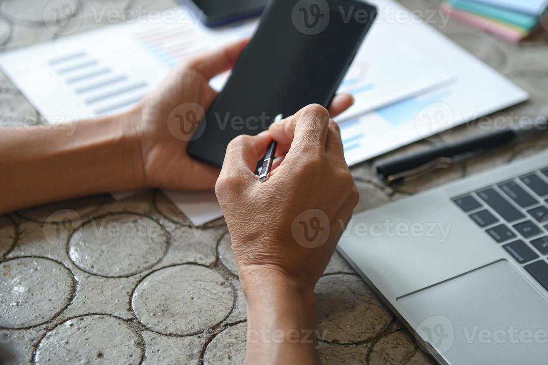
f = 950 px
is the phone held in hand further away than 100 centimetres from cam
Reply YES or NO. -> NO
What's the camera's distance to the black pen at pixel (456, 151)? Roughly is fine. Say it as you would aloud. -> sixty centimetres
which one closer to camera, the spot at pixel (382, 74) or the spot at pixel (382, 210)? -> the spot at pixel (382, 210)
Find the distance between the pen clip at pixel (421, 169) and the camera. Roughly is fine. Say it as you would aloud. -> fifty-nine centimetres
